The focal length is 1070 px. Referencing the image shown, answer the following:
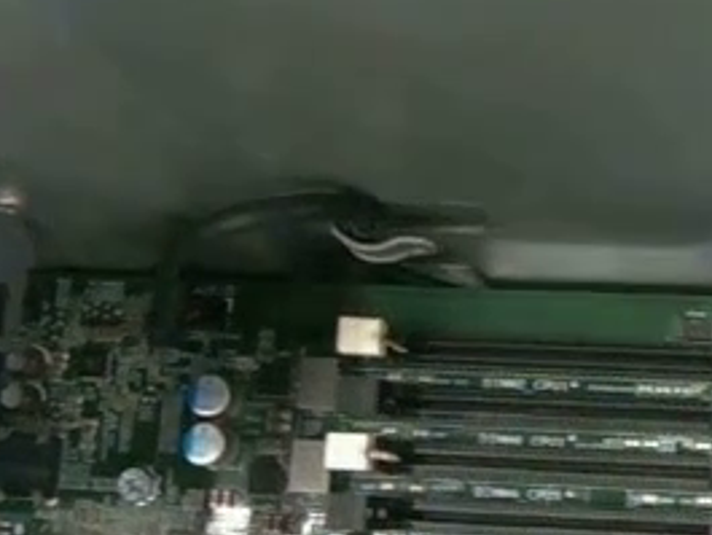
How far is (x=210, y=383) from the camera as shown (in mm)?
206

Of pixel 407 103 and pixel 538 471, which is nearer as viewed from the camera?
pixel 407 103

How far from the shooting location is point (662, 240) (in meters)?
0.179

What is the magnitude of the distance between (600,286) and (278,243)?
61 millimetres

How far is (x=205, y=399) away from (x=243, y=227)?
0.042 meters

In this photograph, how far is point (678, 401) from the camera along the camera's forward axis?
189 millimetres

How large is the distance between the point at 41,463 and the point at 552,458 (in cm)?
9.7

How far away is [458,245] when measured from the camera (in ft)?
0.644

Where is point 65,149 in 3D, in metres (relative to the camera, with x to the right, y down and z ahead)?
(-0.039, -0.016, 0.156)

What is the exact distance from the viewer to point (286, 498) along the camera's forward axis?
20.4cm

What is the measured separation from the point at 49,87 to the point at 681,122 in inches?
2.96

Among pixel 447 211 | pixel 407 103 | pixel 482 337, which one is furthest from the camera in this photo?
pixel 482 337

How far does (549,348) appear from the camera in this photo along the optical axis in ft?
0.646

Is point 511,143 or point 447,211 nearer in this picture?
point 511,143

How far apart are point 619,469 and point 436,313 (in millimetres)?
46

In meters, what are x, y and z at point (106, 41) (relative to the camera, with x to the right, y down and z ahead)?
(-0.026, -0.024, 0.122)

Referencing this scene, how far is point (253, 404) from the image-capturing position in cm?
21.1

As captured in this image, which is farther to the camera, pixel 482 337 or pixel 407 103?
pixel 482 337

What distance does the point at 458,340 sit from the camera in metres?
0.202

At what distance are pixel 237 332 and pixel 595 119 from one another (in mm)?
106

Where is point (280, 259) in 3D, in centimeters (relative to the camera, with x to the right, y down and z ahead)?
(-1.3, -0.1, 20.5)

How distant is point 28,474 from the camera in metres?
0.209

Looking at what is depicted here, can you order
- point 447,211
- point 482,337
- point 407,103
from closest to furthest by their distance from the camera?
point 407,103, point 447,211, point 482,337
